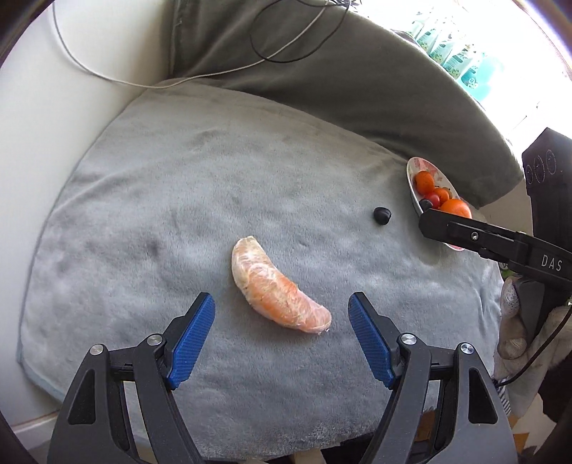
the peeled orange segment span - 0.096 m
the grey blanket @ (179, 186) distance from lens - 0.199 m
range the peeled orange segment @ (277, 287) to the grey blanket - 0.138 m
